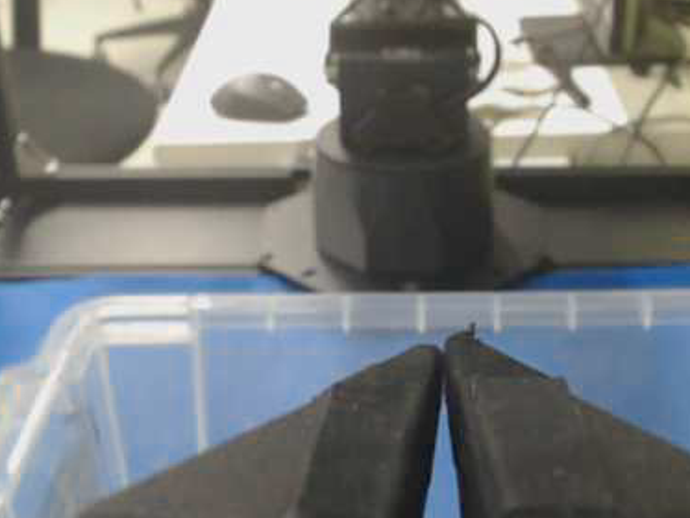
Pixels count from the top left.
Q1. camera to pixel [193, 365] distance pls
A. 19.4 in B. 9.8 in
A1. A

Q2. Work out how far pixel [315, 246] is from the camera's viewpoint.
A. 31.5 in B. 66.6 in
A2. A

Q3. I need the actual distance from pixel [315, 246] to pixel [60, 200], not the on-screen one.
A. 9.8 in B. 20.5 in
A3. A

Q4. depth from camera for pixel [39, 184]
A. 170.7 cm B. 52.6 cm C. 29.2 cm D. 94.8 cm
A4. D

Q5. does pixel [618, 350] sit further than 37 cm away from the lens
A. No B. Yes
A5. B

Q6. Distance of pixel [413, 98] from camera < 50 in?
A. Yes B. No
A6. A

